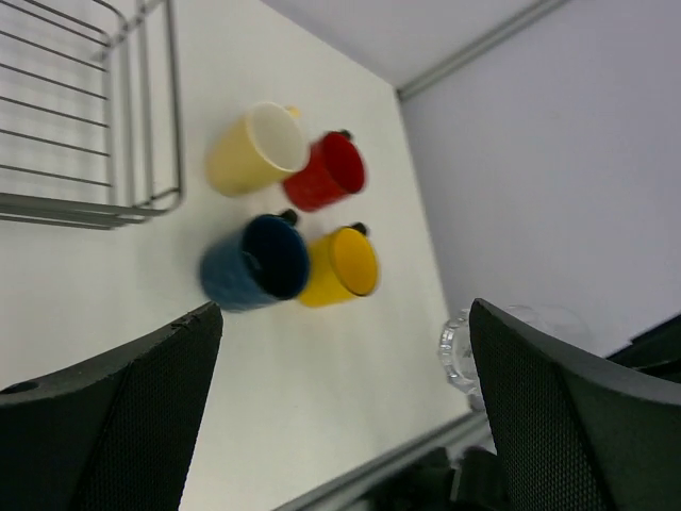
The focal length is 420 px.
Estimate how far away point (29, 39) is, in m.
0.370
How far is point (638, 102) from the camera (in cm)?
68.7
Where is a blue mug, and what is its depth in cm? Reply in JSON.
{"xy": [245, 276], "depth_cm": 38.3}
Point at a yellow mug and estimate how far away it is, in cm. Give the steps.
Position in the image: (239, 160)
Opposite edges: (207, 165), (301, 130)
Span in pixels = √((301 − 207)² + (165 − 130)²) = 100 px
True span ≈ 11.2 cm
Depth = focal length × true span ÷ span in pixels = 420 × 11.2 ÷ 100 = 47.0 cm
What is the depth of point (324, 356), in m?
0.531
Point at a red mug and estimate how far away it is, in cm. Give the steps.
Position in the image: (330, 188)
Opposite edges: (284, 187), (359, 155)
Span in pixels = √((359 − 284)² + (187 − 155)²) = 82 px
True span ≈ 11.3 cm
Depth = focal length × true span ÷ span in pixels = 420 × 11.3 ÷ 82 = 57.9 cm
